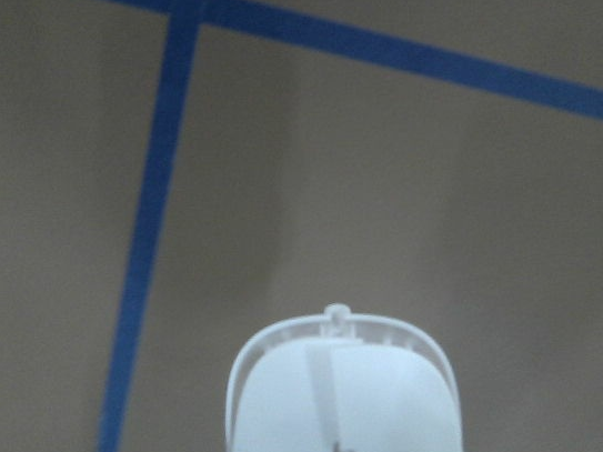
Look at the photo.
point (341, 405) camera depth = 12.6 centimetres
sensor-to-point (408, 196) distance = 20.7 centimetres
point (485, 49) depth from viewpoint = 19.2 centimetres
range to point (475, 359) = 24.5 centimetres
point (574, 203) range from camera = 21.3 centimetres
point (11, 284) depth value = 21.1 centimetres
point (251, 203) distance from lens = 20.3 centimetres
